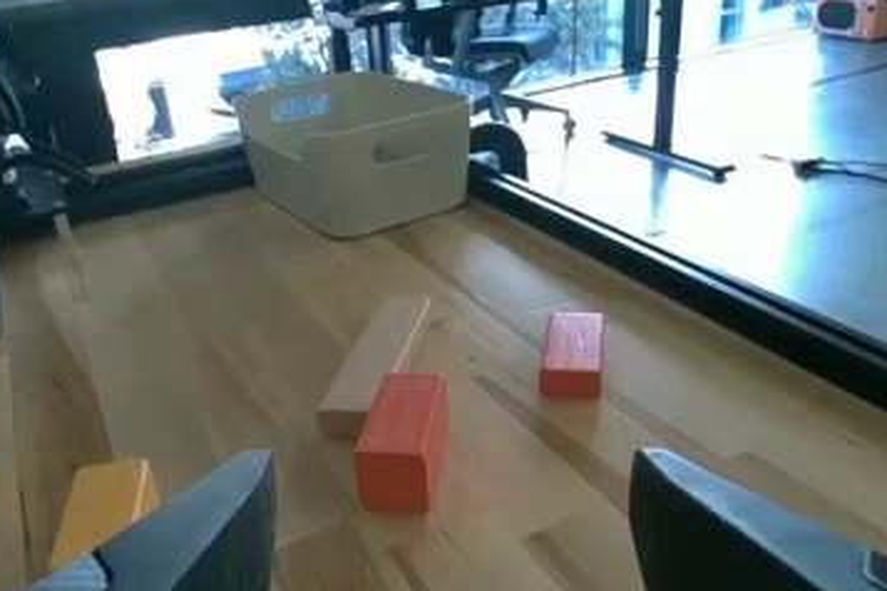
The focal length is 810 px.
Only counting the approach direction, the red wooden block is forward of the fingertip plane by 198 mm.
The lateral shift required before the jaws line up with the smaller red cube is 82 mm to the right.
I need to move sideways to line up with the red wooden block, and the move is 5 mm to the left.
